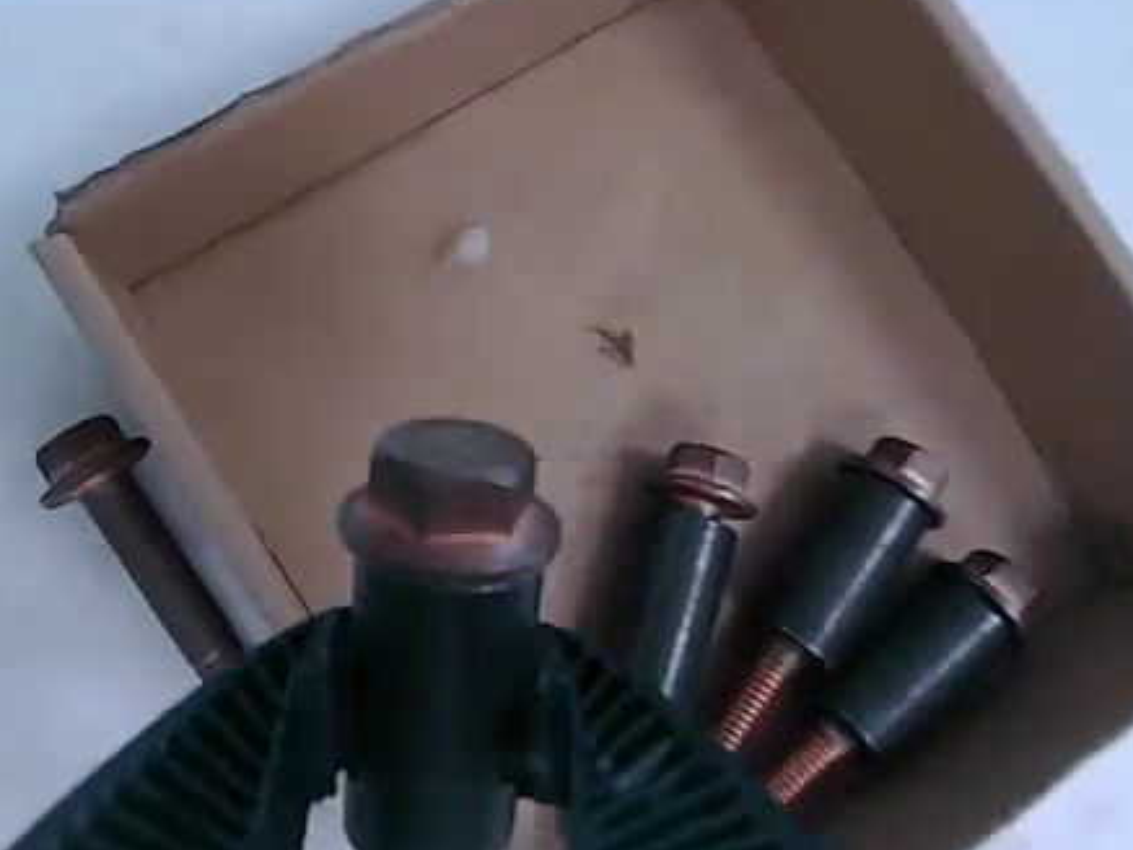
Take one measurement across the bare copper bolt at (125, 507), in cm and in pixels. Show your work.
Physical size ≈ 4.8 cm
Opposite edges: (60, 434), (233, 627)
Size in pixels = sqrt((233 - 60)^2 + (627 - 434)^2) = 259 px
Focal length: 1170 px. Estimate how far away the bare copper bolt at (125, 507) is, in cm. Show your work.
Distance = focal length * physical size / size in pixels = 1170 * 4.8 / 259 = 21.7 cm
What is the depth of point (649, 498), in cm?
24.0
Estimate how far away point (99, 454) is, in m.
0.210
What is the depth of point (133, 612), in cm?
22.6
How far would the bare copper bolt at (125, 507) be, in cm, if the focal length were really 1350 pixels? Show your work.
Distance = focal length * physical size / size in pixels = 1350 * 4.8 / 259 = 25.0 cm
